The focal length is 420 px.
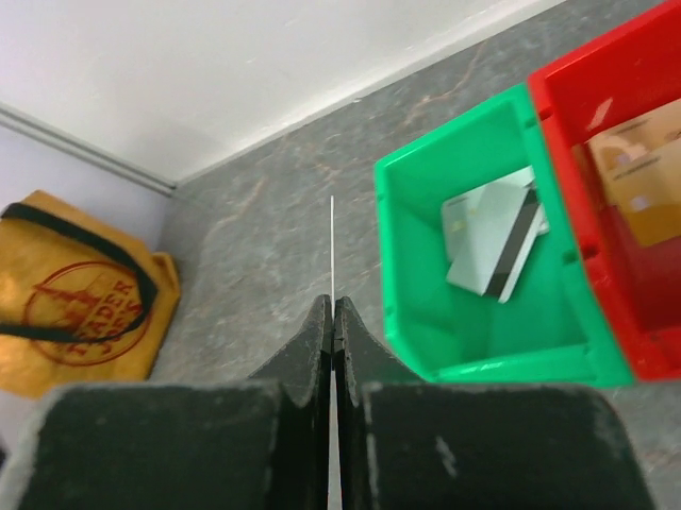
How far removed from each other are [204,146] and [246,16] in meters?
0.321

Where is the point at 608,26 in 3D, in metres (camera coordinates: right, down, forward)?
(0.207, -0.177, 0.316)

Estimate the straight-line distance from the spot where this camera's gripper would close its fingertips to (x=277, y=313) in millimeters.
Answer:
347

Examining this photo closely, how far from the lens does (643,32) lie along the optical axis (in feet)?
0.718

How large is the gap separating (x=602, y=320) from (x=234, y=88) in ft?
1.779

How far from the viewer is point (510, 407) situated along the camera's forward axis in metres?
0.033

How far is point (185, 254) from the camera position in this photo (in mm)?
721

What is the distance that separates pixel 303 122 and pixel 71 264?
0.377m

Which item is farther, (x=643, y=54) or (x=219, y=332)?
(x=219, y=332)

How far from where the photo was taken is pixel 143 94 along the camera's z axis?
2.069ft

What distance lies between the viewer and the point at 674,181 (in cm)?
24.4

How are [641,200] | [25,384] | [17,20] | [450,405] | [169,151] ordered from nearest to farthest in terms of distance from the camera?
[450,405]
[641,200]
[17,20]
[25,384]
[169,151]

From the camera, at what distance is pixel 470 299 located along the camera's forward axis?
0.318 meters

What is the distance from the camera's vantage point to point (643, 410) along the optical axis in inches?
9.00

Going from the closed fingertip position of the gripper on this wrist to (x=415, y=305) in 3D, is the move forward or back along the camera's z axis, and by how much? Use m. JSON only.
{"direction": "forward", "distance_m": 0.140}

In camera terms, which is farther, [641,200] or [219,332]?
[219,332]

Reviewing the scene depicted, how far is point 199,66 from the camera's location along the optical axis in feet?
1.816

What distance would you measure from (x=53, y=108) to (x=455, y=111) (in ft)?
2.268

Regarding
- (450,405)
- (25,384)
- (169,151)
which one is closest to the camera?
(450,405)

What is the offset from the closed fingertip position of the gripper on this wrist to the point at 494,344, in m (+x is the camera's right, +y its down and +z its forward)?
(0.113, 0.045, 0.146)

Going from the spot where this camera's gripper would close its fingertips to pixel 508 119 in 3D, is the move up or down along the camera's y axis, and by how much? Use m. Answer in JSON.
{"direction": "up", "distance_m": 0.108}

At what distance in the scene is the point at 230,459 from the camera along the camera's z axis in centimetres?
3.0

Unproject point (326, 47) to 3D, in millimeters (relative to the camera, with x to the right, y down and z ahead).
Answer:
(-15, -246, 487)

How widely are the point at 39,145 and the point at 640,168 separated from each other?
0.911 meters

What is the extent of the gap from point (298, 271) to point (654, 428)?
0.348 metres

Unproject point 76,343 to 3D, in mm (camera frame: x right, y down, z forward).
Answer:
(-377, 125, 592)

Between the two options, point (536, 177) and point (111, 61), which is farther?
point (111, 61)
